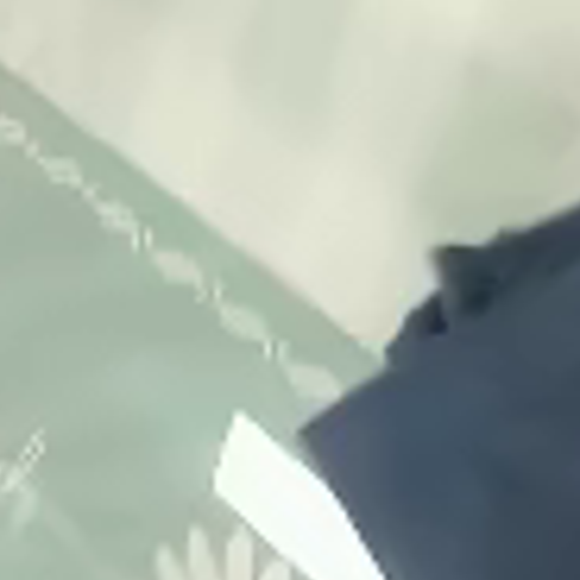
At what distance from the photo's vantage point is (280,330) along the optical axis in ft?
1.327

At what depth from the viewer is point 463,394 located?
346mm

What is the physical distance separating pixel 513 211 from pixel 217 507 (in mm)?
147

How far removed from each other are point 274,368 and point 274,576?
6.2 cm

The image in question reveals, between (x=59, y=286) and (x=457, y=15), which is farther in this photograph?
(x=59, y=286)

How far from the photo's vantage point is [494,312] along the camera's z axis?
0.337m

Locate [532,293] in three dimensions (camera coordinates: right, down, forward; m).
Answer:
(0.055, 0.001, 0.329)

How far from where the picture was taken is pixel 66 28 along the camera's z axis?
18.80 inches

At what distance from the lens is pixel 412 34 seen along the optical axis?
0.357 m

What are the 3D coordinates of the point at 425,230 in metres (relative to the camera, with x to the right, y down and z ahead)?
(0.033, -0.014, 0.359)

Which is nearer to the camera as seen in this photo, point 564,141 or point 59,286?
point 564,141

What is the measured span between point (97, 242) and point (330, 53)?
0.415ft

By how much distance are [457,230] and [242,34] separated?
0.310ft

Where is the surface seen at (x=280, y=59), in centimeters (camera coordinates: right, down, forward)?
(-0.3, -6.1, 39.6)

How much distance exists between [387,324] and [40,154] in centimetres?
17.5

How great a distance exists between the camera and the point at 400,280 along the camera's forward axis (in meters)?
0.367

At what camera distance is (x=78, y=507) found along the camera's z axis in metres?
0.496

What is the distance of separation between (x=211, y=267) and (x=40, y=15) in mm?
120

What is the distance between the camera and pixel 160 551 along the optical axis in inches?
18.08

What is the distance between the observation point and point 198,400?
43.7cm
